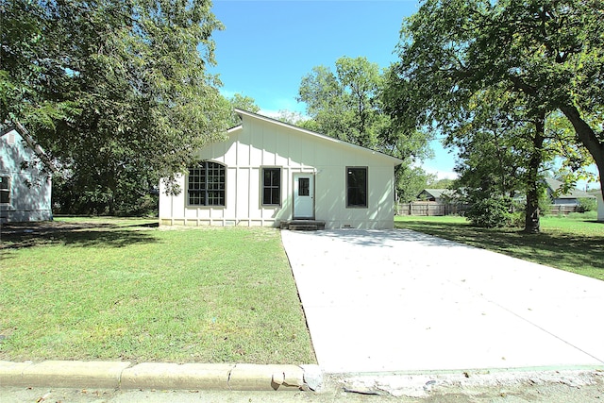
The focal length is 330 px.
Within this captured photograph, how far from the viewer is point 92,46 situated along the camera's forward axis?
756 cm

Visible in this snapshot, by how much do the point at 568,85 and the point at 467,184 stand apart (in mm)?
9834

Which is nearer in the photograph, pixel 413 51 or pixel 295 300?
pixel 295 300

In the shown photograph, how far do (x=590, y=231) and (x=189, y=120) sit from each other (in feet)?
62.3

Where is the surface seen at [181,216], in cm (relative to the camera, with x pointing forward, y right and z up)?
(1477, -534, -67)

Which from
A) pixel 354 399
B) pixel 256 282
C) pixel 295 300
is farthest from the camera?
pixel 256 282

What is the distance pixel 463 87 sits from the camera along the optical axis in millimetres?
12539

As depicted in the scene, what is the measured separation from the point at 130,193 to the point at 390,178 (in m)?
18.6

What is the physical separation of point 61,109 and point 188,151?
4.20m

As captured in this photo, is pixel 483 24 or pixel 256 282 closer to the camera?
pixel 256 282

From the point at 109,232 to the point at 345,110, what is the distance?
22.2 meters

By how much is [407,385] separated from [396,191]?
3763cm

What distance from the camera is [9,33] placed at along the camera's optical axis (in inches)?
249

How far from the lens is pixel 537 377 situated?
9.36 feet

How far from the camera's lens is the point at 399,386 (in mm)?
2715

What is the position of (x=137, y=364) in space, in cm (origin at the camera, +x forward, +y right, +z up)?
(281, -139, -138)

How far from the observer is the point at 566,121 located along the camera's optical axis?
15.5 meters

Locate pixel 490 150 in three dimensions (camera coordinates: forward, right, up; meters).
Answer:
(17.61, 9.97, 2.70)

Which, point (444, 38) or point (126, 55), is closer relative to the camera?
point (126, 55)

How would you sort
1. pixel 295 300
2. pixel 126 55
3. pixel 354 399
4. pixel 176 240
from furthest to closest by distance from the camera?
pixel 176 240 > pixel 126 55 > pixel 295 300 > pixel 354 399

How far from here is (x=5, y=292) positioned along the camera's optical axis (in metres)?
4.75

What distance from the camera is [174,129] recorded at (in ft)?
28.7

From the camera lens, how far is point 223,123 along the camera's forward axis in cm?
1296
